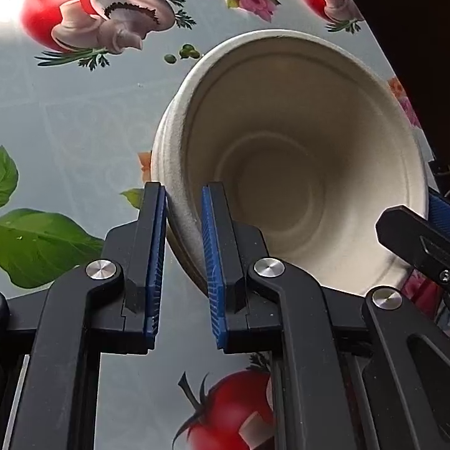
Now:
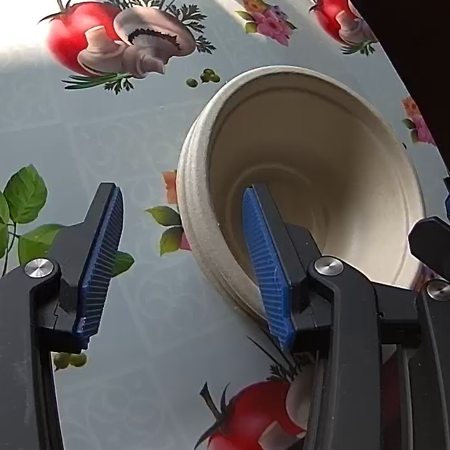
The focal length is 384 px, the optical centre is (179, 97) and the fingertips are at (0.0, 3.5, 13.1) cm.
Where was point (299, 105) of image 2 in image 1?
[291, 70]
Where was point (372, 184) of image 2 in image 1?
[371, 152]
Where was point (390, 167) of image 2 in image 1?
[390, 135]
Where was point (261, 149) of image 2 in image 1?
[250, 119]
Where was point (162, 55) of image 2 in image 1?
[140, 29]
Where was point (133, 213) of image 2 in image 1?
[110, 198]
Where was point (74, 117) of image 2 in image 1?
[48, 96]
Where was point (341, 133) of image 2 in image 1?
[338, 99]
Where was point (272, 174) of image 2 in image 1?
[263, 144]
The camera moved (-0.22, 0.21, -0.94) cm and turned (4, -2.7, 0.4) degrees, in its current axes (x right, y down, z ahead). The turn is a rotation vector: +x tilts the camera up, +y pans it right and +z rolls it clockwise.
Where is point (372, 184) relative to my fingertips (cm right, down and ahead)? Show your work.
In image 1: (371, 152)
Lens distortion: too large to triangulate
Depth ≈ 18.3 cm
Right of the camera ≈ 10.3 cm
Down from the camera ≈ 4.6 cm
From the fingertips = (right, down, depth) − fingertips = (10.3, 4.6, 18.3) − (0.0, 3.5, 13.1) = (10.3, 1.1, 5.2) cm
Between the fingers? no
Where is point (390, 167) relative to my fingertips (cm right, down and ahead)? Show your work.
In image 1: (390, 135)
Lens distortion: too large to triangulate
Depth ≈ 17.9 cm
Right of the camera ≈ 11.2 cm
Down from the camera ≈ 3.7 cm
From the fingertips = (right, down, depth) − fingertips = (11.2, 3.7, 17.9) − (0.0, 3.5, 13.1) = (11.2, 0.2, 4.8) cm
Between the fingers? no
